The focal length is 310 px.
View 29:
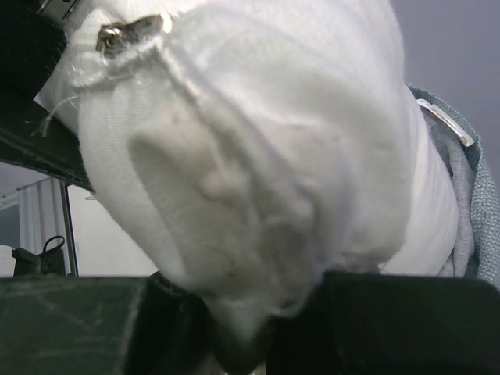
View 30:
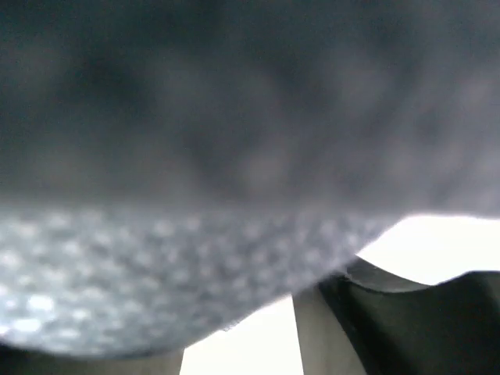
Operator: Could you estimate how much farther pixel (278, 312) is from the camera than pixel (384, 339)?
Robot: It's 0.133 m deeper.
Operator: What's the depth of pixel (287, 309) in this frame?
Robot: 0.190 m.
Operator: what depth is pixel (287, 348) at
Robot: Around 0.199 m.
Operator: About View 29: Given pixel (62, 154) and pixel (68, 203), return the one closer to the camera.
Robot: Pixel (62, 154) is nearer the lens.
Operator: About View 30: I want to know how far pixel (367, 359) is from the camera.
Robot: Roughly 0.065 m from the viewpoint.
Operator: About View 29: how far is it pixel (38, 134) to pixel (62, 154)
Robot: Approximately 0.012 m.
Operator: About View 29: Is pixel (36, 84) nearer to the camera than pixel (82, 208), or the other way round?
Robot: Pixel (36, 84) is closer.
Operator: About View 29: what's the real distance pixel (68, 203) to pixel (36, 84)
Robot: About 0.603 m.
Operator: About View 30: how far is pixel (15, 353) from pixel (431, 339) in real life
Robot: About 0.057 m.
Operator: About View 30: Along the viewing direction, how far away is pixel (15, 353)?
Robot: I'd estimate 0.040 m.
